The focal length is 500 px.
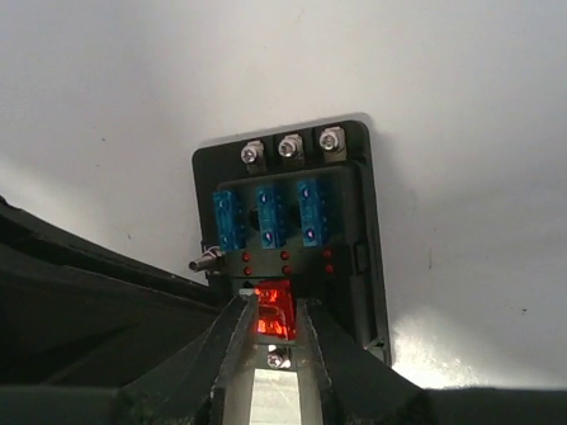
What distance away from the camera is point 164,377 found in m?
0.082

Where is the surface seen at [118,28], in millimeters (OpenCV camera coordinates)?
(-69, -77, 213)

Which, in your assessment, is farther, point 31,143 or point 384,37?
point 31,143

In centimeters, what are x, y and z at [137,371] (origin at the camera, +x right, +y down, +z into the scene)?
(-4.6, 5.0, 15.5)

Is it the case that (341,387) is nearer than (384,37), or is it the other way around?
(341,387)

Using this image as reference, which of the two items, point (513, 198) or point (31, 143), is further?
point (31, 143)

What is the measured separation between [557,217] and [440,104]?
0.046 metres

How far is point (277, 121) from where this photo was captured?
0.178 metres

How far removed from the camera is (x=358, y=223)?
0.150 metres

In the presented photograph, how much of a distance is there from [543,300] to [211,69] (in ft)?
0.453

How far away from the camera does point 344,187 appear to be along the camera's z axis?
0.148 meters

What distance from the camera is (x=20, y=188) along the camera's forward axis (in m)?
0.260

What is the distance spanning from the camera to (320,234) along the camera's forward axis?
14.6 centimetres

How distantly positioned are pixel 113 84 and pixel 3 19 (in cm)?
8.6

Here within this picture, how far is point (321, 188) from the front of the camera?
15.0cm

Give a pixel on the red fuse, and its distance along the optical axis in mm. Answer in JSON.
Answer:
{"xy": [275, 307], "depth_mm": 159}

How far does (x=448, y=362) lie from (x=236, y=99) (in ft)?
0.384

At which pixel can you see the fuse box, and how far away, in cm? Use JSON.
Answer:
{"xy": [288, 225], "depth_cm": 15.5}

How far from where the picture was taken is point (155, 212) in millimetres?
212
